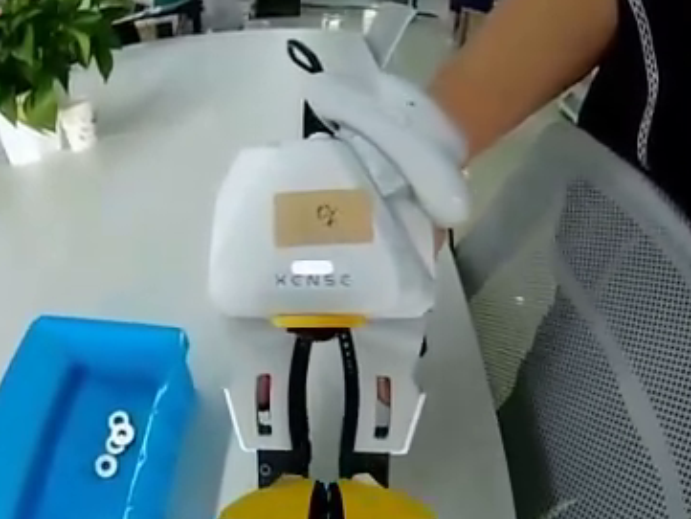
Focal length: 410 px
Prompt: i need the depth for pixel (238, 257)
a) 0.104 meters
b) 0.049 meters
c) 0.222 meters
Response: a

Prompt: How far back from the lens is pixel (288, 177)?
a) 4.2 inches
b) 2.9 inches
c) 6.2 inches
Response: a

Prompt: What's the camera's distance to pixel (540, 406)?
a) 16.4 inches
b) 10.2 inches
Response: b

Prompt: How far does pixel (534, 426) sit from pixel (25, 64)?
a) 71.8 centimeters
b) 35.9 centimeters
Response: a

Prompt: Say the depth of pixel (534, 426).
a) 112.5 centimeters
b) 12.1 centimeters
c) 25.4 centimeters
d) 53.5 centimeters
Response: c

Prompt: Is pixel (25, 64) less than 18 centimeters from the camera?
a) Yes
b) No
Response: b

